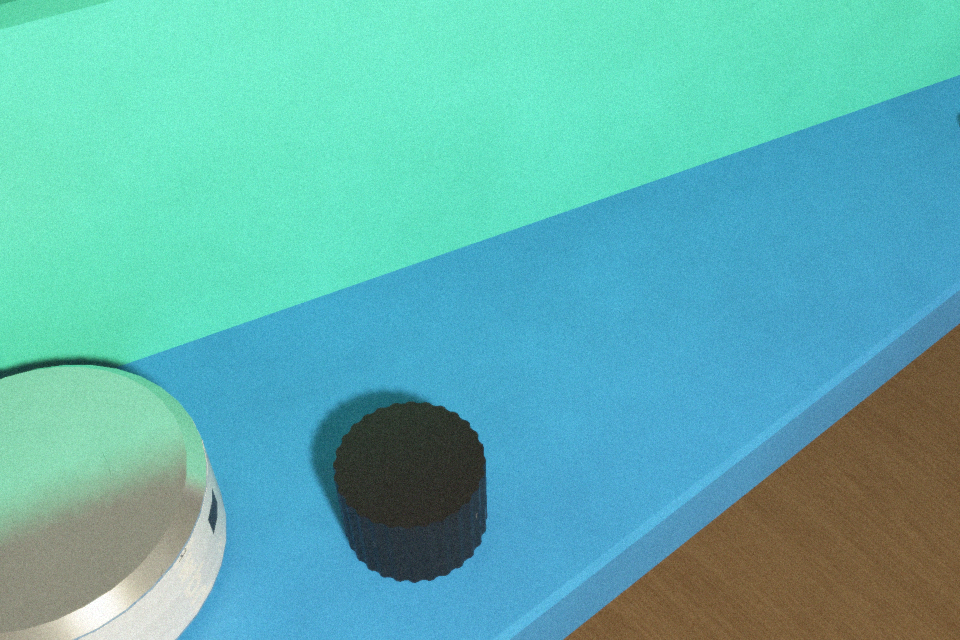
Q1. Where along the depth axis is the cap @ [412, 490], counting from the camera?
1. 14.6 centimeters 2. 53.4 centimeters 3. 7.6 centimeters 4. 27.9 centimeters
A1. 4.

Q2. how far is it the cap @ [412, 490] to pixel [114, 85]
1. 12.6 centimeters 2. 7.5 centimeters
A2. 1.

Q3. camera to pixel [323, 275] distance pls
1. 67.0 centimeters 2. 35.5 centimeters
A3. 2.

Q4. Check which of pixel [114, 85] and pixel [913, 174] is farther from the camera.
1. pixel [114, 85] 2. pixel [913, 174]
A4. 2.

Q5. Measured from the camera, is pixel [401, 583] farther than pixel [679, 556]?
1. Yes 2. No
A5. 2.

Q6. Report the point-to-point distance between pixel [262, 421] and pixel [370, 428].
1. 18.9 centimeters 2. 5.1 centimeters 3. 12.2 centimeters 4. 7.9 centimeters
A6. 2.

Q7. Work out how far pixel [262, 421] is from the camera's viewpoint.
1. 32.8 centimeters 2. 52.4 centimeters 3. 133.5 centimeters 4. 83.6 centimeters
A7. 1.

Q8. Estimate the distance between the camera and pixel [370, 428].
1. 29.2 centimeters 2. 15.7 centimeters
A8. 1.

